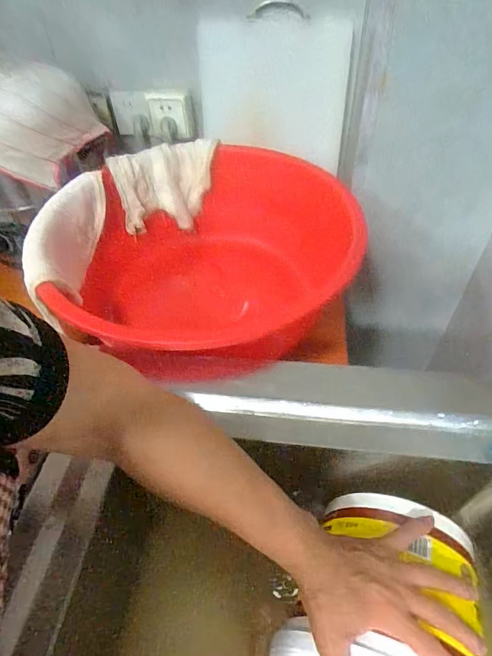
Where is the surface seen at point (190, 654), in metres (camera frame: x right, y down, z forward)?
(-0.060, 0.356, 0.443)

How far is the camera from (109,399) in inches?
11.84

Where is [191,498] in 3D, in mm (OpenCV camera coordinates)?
(-44, 139, 332)

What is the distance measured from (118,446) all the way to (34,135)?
0.492 m

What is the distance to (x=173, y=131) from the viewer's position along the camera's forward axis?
0.709 metres

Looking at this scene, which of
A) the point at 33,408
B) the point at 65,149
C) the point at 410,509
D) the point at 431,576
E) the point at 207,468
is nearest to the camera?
the point at 33,408

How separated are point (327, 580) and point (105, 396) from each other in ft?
0.801

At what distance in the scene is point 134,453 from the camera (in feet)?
1.021

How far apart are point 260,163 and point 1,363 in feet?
1.802

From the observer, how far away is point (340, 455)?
0.420m

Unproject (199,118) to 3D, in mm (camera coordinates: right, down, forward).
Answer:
(-77, -347, 673)

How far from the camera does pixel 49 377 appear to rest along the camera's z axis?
25.5cm

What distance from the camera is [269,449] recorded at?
423 mm

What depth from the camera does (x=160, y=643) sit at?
44.8cm

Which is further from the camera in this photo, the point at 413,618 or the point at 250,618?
the point at 250,618

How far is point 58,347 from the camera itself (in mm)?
269

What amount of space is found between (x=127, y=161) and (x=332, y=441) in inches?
20.37

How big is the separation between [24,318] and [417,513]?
0.412 meters

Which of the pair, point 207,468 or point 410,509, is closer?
point 207,468

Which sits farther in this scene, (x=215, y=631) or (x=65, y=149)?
(x=65, y=149)

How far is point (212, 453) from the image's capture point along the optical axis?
0.336m

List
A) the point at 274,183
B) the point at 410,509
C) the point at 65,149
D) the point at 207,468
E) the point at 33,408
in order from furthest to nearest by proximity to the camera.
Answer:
1. the point at 274,183
2. the point at 65,149
3. the point at 410,509
4. the point at 207,468
5. the point at 33,408

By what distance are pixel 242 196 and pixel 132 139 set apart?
0.773ft
